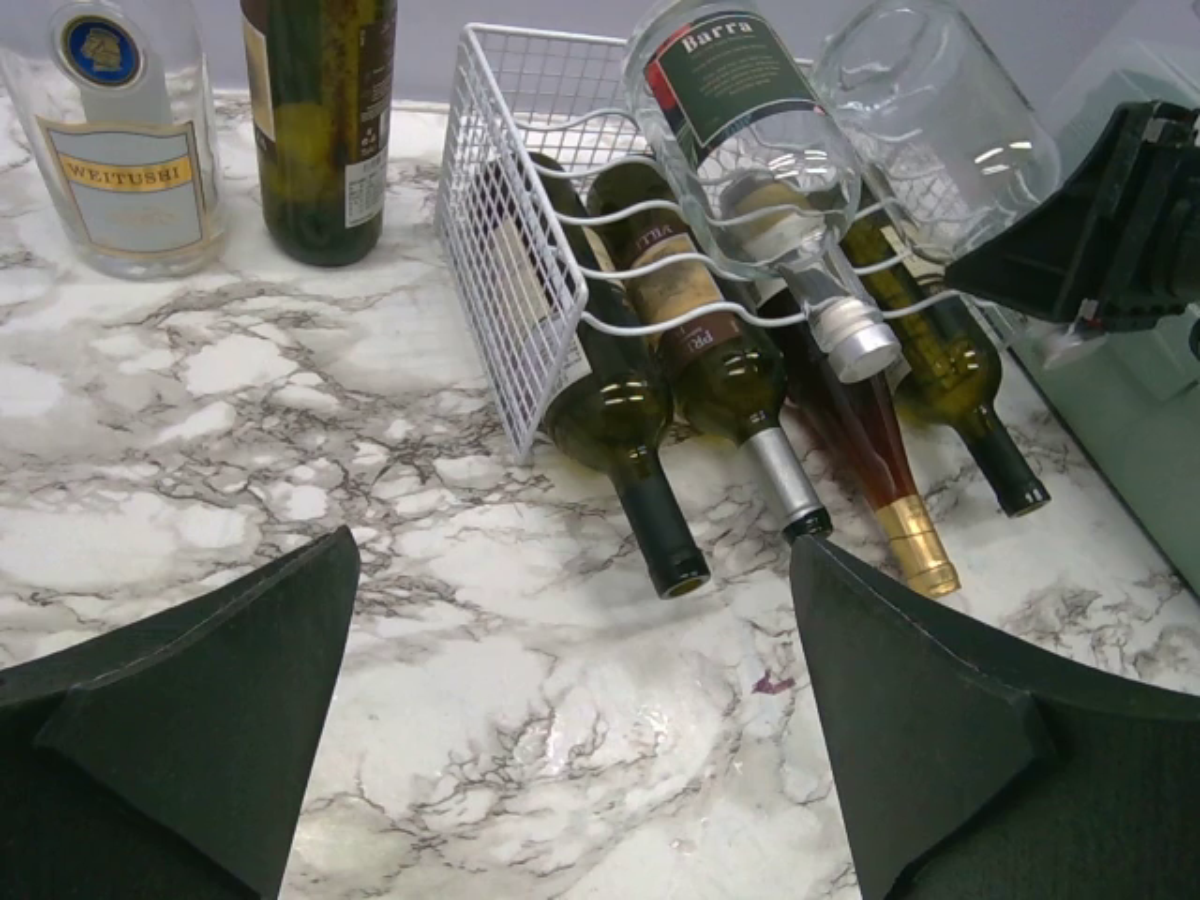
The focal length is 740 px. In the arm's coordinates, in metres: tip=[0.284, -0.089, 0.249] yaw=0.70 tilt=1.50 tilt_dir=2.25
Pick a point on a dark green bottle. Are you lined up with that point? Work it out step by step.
Dark green bottle: pixel (319, 55)
Spot straight below the gripper: (447, 793)
Gap right in the picture ≈ -0.119 m
Gap up in the picture ≈ 0.301 m
Picture right, in the arm's axes = (cos(yaw), sin(yaw)) = (cos(0.70), sin(0.70)) = (0.765, 0.644)
Picture up, in the arm's axes = (-sin(yaw), cos(yaw)) = (-0.644, 0.765)
Move = gap right × picture right + gap up × picture up = -0.119 × (0.765, 0.644) + 0.301 × (-0.644, 0.765) = (-0.285, 0.154) m
Target = tip + move = (0.284, -0.089) + (-0.285, 0.154) = (-0.001, 0.065) m
Length of the move = √((-0.285)² + 0.154²) = 0.324 m
Lined up (within 0.02 m)? 0.324 ≥ 0.02, so no
